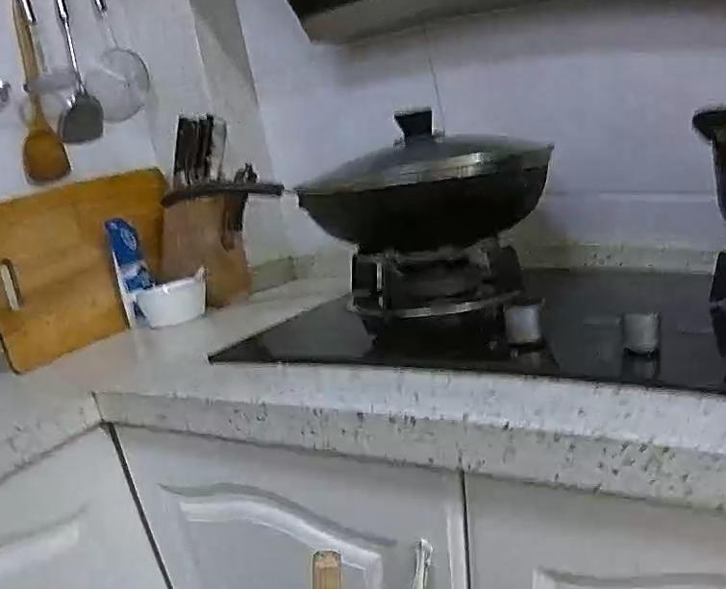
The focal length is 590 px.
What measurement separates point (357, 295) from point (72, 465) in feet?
1.39

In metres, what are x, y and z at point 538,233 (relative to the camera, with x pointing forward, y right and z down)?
(0.922, 0.278, -0.109)

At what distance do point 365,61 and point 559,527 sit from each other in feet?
2.80

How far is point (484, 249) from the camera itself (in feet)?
2.25

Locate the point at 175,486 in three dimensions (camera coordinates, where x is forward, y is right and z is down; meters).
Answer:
(0.631, -0.217, 0.215)

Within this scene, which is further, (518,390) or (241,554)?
(241,554)

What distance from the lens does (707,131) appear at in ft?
1.56

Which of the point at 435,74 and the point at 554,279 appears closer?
the point at 554,279

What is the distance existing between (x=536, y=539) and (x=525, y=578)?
0.04 meters

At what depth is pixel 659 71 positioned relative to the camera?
2.492 feet

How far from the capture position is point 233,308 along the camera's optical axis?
37.41 inches

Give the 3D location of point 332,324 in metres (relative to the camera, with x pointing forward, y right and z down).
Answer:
(0.674, -0.035, 0.034)

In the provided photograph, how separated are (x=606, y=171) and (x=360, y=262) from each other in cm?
40.5

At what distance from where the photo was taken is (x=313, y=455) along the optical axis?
0.49 meters

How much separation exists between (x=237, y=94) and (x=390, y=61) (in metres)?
0.30

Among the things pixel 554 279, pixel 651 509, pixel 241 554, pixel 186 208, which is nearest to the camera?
pixel 651 509

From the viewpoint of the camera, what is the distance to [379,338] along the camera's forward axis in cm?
58.0

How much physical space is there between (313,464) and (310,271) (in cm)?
68.9

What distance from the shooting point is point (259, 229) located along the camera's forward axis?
1111 mm

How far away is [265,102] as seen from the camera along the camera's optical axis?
1126mm

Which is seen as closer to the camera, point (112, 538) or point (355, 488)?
point (355, 488)

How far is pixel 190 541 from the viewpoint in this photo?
64.8cm

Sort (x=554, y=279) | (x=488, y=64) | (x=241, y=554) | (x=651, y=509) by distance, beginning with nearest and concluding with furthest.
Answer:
1. (x=651, y=509)
2. (x=241, y=554)
3. (x=554, y=279)
4. (x=488, y=64)
